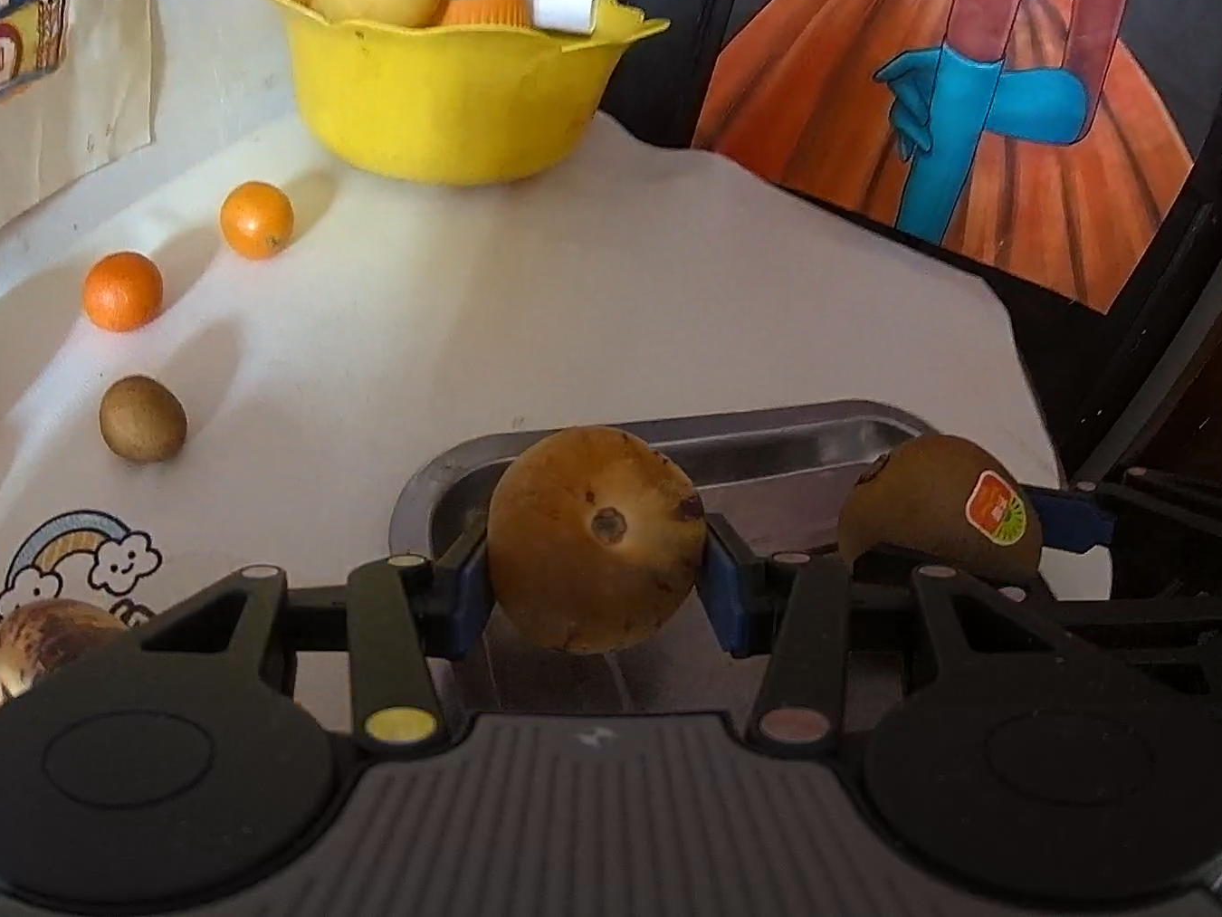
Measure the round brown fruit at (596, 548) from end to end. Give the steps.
True size ~ 4.7 cm
Edge pixels: (596, 426), (596, 652)
Size in the image = 652 - 426 = 226 px
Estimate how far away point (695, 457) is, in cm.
21.9
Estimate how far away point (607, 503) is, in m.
0.127
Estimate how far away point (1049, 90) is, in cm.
55.1
